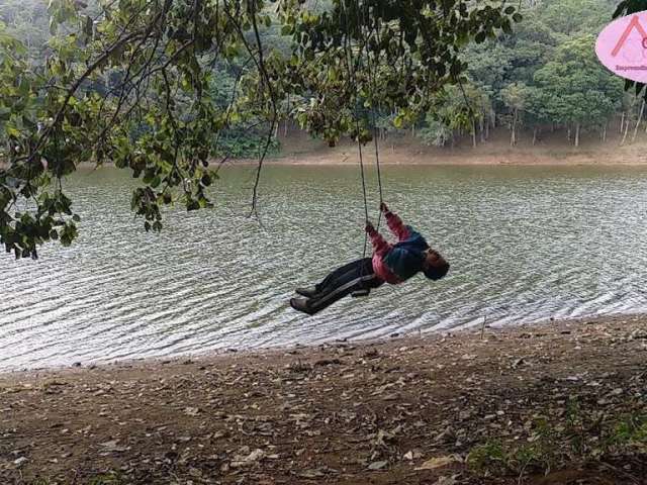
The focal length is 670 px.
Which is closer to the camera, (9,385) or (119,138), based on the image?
(119,138)

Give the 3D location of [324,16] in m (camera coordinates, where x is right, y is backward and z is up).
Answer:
(0.00, -5.26, 1.76)

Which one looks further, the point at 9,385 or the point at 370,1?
the point at 9,385

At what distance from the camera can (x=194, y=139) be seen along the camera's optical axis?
5246 millimetres

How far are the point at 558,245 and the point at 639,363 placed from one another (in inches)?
480

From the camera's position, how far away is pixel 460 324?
37.4 feet

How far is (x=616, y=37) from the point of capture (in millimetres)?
2066

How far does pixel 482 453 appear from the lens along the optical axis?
3650 mm

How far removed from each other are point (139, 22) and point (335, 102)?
1845 mm

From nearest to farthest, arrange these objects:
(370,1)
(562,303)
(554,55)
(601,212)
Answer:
(370,1), (562,303), (601,212), (554,55)

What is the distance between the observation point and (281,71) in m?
5.98

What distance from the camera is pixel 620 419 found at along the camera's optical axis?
406 cm

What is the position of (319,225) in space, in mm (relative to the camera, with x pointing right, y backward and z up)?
(-110, -21016, 520)

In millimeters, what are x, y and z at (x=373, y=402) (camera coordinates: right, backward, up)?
(421, -5672, -1347)

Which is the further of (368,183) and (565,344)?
(368,183)

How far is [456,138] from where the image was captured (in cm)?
5056

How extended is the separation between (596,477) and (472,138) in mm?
49004

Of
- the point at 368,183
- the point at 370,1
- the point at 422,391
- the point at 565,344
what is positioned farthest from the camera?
the point at 368,183

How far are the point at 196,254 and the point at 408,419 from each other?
499 inches

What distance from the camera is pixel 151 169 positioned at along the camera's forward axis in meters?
4.47

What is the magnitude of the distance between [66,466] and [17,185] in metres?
1.98

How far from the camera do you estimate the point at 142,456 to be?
4707 millimetres

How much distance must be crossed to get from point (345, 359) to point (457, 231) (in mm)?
12265
